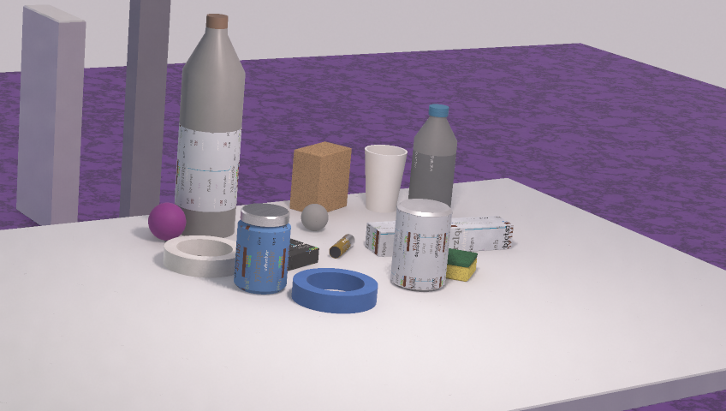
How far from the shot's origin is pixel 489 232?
2606mm

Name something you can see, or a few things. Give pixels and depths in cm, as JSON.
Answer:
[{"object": "bottle", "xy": [434, 158], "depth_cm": 270.8}, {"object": "box", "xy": [320, 176], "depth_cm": 269.2}]

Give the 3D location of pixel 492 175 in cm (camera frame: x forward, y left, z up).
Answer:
(628.0, -45.0, 10.5)

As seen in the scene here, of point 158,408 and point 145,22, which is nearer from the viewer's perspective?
point 158,408

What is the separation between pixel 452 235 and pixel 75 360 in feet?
2.292

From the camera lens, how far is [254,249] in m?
2.323

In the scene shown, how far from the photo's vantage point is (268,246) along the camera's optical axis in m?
2.321

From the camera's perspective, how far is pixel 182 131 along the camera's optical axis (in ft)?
8.291

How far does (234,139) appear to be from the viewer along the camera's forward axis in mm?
2530

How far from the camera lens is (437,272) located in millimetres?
2406

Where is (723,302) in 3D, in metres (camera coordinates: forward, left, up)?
(2.476, -0.492, -0.133)

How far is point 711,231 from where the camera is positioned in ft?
19.131

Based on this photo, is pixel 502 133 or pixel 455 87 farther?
pixel 455 87

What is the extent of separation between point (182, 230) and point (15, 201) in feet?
10.104

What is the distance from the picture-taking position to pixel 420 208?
7.861ft

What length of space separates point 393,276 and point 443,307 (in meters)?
0.100

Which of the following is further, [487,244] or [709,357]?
[487,244]

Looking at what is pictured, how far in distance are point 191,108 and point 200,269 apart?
251 millimetres
